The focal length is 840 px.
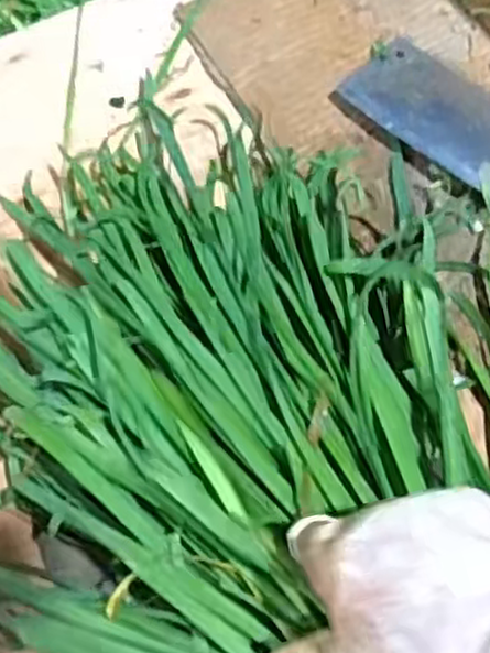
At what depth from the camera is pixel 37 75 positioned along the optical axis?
608 mm

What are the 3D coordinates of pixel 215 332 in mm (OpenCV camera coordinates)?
(-15, 4, 474)

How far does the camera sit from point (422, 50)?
57.4 cm

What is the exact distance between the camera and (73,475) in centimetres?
42.7

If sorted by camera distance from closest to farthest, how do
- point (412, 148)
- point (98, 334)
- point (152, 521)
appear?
point (152, 521) < point (98, 334) < point (412, 148)

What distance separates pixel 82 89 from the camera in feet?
1.974

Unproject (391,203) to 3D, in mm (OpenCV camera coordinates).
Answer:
(94, -78, 533)

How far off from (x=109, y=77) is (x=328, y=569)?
40.6 cm

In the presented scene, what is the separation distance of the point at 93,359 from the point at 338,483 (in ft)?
0.481

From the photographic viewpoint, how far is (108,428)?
43.5cm

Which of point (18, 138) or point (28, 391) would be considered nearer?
point (28, 391)

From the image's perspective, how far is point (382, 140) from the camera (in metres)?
0.555

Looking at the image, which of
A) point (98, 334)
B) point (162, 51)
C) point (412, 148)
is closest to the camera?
point (98, 334)

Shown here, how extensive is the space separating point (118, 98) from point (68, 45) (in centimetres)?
5.8

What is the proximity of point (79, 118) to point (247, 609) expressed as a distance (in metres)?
0.355

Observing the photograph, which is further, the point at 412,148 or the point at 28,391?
the point at 412,148

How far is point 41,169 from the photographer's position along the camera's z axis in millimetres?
576

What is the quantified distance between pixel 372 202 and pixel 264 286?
4.28 inches

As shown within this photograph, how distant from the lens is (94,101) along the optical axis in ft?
1.957

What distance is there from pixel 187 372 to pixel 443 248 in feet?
0.598

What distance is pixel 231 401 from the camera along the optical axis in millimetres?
447

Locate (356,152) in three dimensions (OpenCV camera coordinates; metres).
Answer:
(0.073, -0.113, 0.551)
